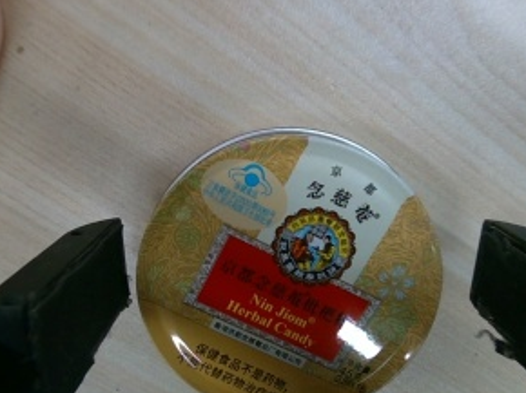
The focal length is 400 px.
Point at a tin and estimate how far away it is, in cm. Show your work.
Pixel: (287, 270)
Endpoints: (159, 208), (423, 340)
Apparent span = √((423 - 159)² + (340 - 208)²) = 295 px
True span ≈ 6.9 cm
Depth = focal length · true span / apparent span = 400 · 6.9 / 295 = 9.4 cm
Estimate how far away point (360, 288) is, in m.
0.090
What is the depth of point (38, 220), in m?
0.111
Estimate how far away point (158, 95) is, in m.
0.103
